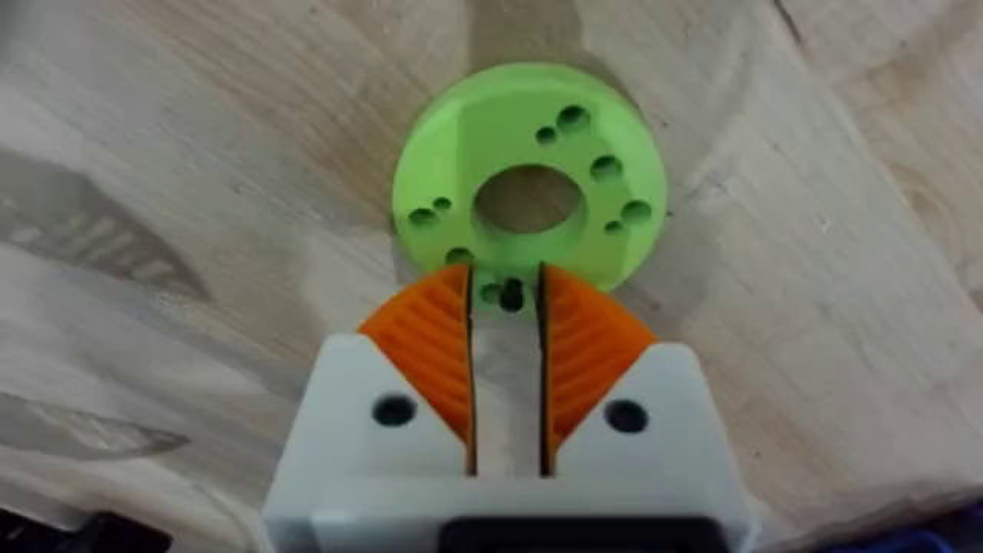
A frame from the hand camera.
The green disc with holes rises 2.1 centimetres from the table.
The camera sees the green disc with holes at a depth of 16.1 centimetres.
